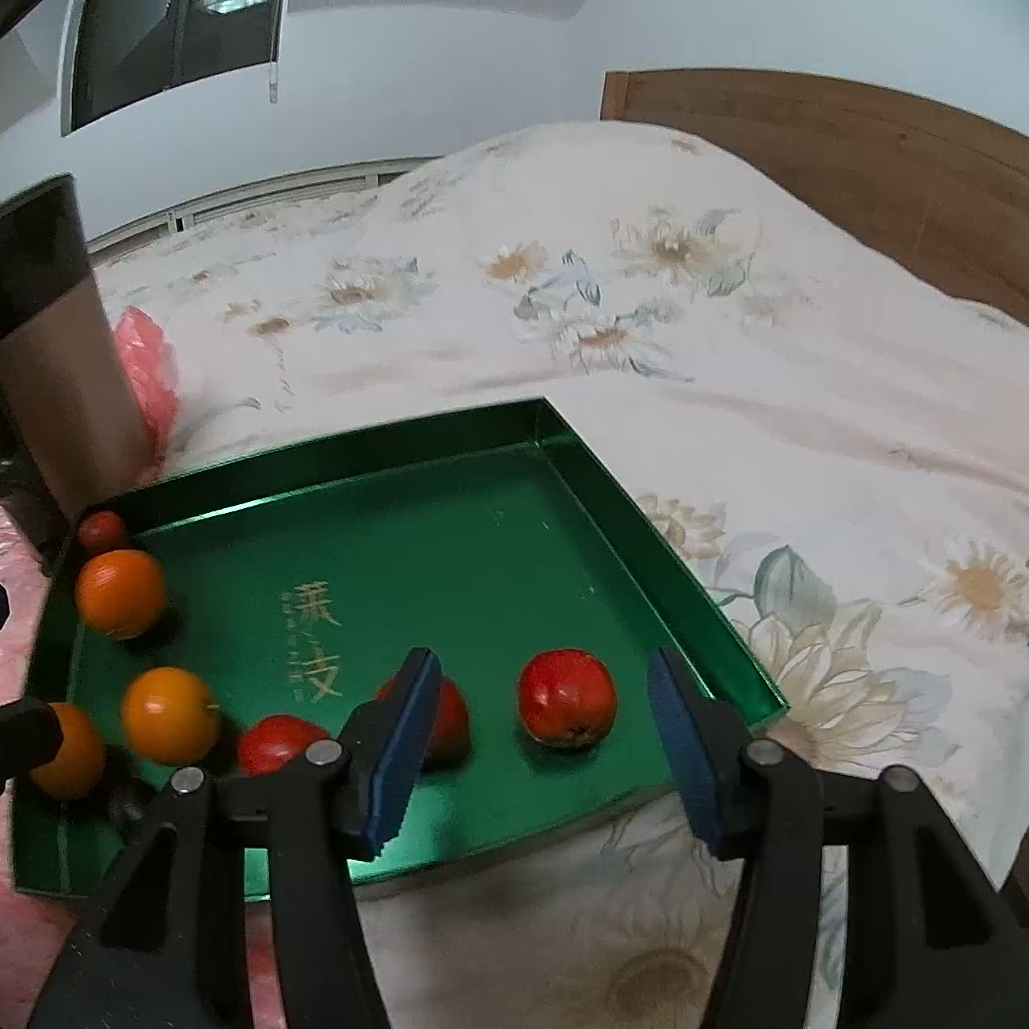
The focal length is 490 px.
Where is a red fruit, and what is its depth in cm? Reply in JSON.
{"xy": [568, 701], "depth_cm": 14.8}
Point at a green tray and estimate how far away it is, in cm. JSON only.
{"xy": [480, 537], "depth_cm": 23.9}
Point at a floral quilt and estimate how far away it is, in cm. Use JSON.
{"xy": [872, 462], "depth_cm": 28.8}
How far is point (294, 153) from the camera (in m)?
1.229
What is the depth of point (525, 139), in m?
0.701
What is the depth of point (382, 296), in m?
0.464
